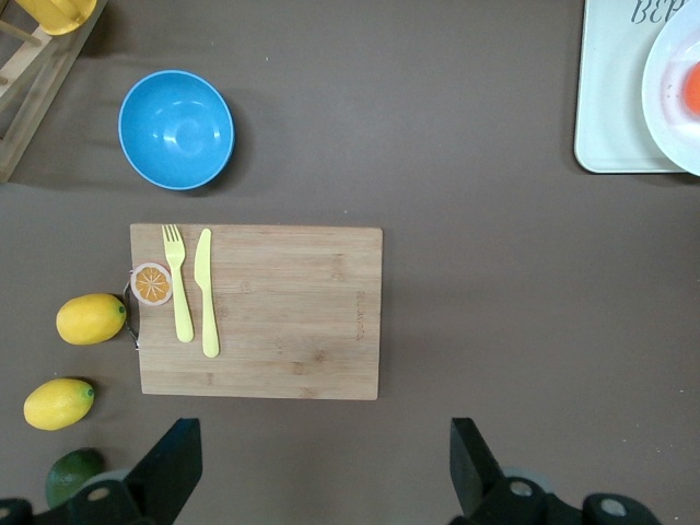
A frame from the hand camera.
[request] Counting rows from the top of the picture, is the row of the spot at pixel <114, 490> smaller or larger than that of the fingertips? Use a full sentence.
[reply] The row number is larger for the spot at pixel <114, 490>.
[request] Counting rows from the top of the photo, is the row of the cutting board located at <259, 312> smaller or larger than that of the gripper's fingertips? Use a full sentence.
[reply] The row number is smaller for the cutting board located at <259, 312>.
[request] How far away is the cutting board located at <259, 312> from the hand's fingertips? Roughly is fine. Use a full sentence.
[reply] The separation between the fingertips and the cutting board located at <259, 312> measures 417 millimetres.
